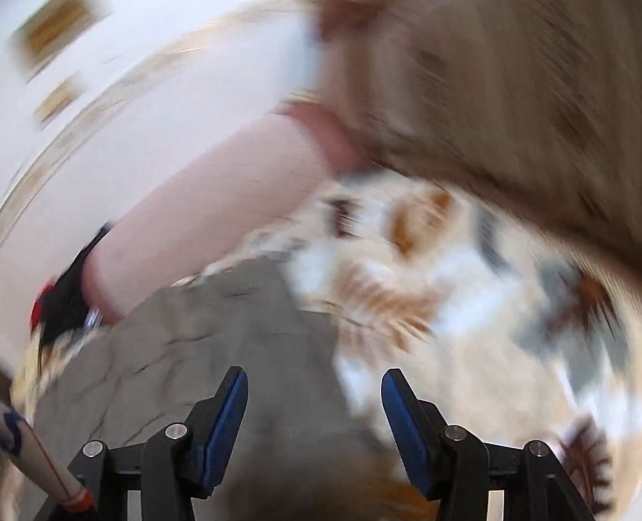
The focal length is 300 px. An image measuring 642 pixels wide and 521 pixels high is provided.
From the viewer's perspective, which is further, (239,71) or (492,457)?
(239,71)

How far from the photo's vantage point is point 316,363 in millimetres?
188

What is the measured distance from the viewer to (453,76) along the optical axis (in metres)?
0.347

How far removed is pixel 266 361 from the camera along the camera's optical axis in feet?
0.643

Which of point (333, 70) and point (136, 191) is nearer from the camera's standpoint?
point (333, 70)

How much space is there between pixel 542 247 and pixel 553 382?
0.162 meters

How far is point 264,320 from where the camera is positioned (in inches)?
9.25

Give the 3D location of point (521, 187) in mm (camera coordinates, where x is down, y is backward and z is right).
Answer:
(-105, -327, 268)

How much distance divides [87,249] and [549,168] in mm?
1006

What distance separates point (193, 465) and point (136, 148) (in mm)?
955

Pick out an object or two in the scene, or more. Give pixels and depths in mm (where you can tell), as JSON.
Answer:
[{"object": "black cloth", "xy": [68, 296], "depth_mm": 659}, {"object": "tan striped fabric mass", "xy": [536, 106], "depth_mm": 246}, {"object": "grey garment", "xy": [201, 349], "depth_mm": 232}, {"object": "pale stick", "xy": [2, 422]}, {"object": "bolster", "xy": [201, 213], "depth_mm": 614}, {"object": "bedspread", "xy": [488, 310], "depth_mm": 245}]

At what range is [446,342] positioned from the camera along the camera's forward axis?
236 mm

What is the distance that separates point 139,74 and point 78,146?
291 mm

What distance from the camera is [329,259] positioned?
1.306ft

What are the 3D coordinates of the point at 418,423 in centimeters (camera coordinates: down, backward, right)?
(4.8, -7.6, 3.0)

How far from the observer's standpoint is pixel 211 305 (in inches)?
10.90

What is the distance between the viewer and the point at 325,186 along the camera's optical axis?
650mm

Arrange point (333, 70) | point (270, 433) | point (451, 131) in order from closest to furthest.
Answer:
point (270, 433) < point (451, 131) < point (333, 70)
